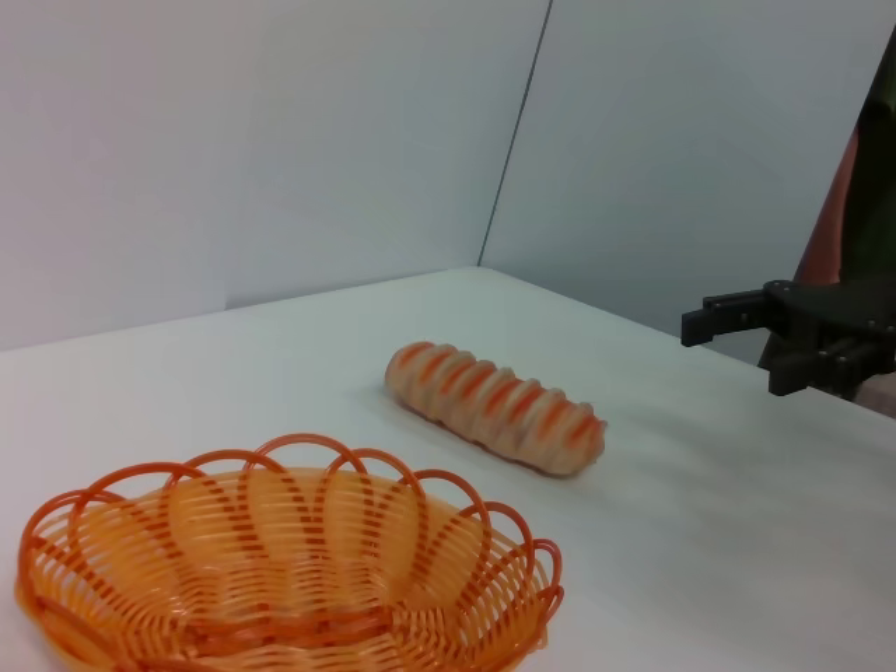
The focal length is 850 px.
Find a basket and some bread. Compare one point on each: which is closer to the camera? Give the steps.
Basket: pixel (282, 580), depth: about 32.4 cm
Bread: pixel (497, 406), depth: about 49.3 cm
Compare the depths: 32.4 < 49.3
Closer: basket
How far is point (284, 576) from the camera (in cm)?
32.6
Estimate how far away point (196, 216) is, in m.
0.56
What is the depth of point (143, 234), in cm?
52.6
